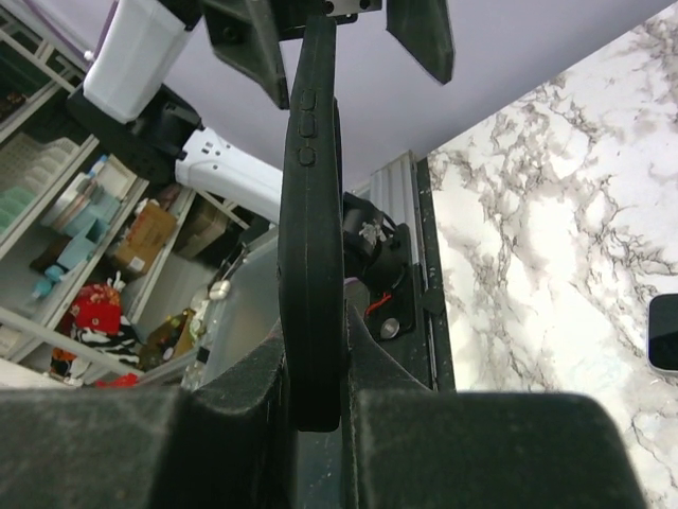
The depth of the spot at (x=143, y=350) is 210.5 cm.
From the camera's viewpoint, the farther of the spot at (x=522, y=325) and the spot at (x=613, y=73) is the spot at (x=613, y=73).
Depth-wise, the spot at (x=177, y=367) exceeds the spot at (x=421, y=262) by 28.0 cm.
From the viewpoint of this photo, the spot at (x=308, y=481) is 50.2 cm away.
The depth of the spot at (x=191, y=68) is 68.9 cm.
